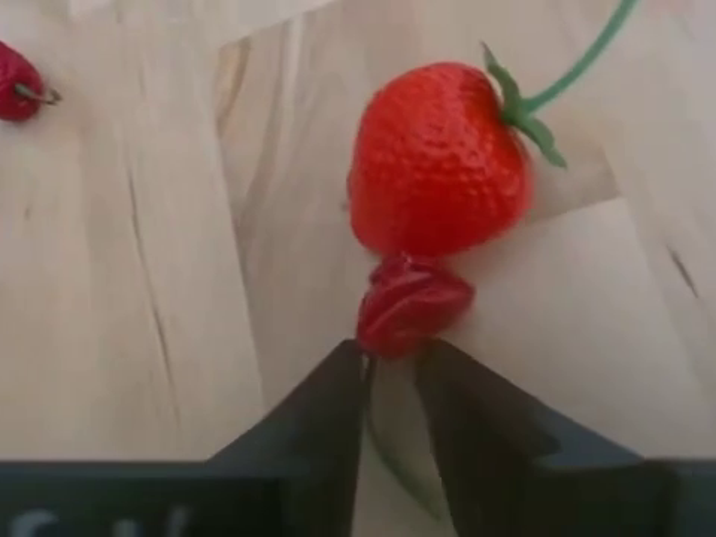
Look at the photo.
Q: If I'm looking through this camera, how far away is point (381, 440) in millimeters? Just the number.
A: 93
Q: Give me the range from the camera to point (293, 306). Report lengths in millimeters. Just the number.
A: 101
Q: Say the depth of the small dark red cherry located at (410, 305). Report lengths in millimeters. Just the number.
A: 87
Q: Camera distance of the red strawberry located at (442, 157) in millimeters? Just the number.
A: 82
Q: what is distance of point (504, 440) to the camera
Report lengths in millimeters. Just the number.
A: 65
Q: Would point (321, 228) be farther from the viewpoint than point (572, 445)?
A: Yes.
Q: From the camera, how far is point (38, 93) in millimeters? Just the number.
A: 125
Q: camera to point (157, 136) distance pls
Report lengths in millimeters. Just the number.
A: 118
